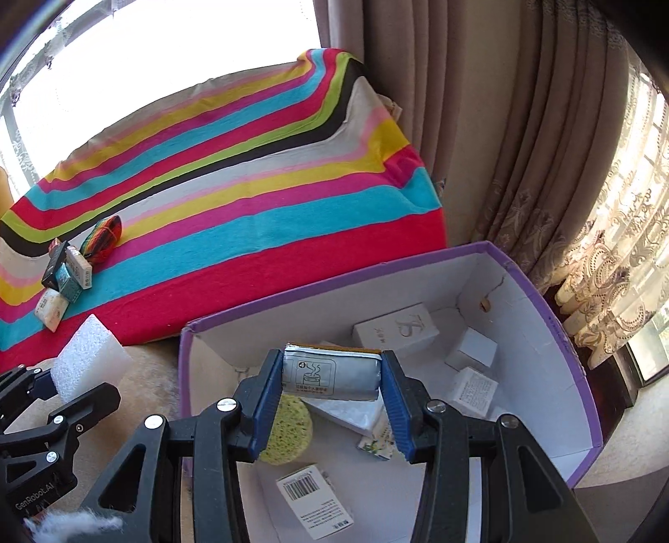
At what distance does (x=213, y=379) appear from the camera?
0.670 ft

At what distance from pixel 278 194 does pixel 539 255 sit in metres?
0.82

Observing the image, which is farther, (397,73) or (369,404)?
(397,73)

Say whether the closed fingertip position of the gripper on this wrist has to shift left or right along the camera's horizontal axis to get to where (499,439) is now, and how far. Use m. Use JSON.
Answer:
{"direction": "right", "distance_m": 0.052}

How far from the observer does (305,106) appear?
41.8 centimetres

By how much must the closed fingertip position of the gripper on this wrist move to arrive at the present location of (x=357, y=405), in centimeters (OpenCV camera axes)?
(2.2, 6.0, 6.9)

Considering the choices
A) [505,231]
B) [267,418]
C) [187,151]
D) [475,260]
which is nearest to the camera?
[267,418]

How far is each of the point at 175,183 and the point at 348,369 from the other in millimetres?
436

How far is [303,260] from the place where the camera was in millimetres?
227

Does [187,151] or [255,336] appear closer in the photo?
[255,336]

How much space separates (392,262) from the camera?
8.23 inches

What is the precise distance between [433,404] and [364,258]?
162 millimetres

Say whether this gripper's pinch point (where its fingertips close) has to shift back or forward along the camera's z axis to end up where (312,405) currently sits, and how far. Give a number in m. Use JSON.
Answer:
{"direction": "forward", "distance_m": 0.082}

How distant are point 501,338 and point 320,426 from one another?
21.9 cm

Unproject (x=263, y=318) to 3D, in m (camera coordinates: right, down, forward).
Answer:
(-0.055, 0.024, 0.211)

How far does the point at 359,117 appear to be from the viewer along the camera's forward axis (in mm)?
314

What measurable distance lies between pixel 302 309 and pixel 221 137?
44.5 centimetres

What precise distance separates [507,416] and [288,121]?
1.735ft

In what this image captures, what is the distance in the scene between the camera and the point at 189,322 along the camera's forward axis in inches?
7.43

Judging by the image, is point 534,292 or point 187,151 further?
point 187,151

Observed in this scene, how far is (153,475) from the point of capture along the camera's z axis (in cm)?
4.1

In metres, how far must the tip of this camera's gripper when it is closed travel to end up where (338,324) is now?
0.13

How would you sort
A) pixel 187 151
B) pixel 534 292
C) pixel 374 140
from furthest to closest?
pixel 187 151, pixel 374 140, pixel 534 292

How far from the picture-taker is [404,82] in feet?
1.06

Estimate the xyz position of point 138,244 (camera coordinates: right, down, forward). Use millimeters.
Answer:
(-253, -59, 268)

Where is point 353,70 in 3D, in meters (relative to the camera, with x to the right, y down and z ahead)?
(0.035, -0.328, 0.282)

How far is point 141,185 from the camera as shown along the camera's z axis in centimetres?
39.6
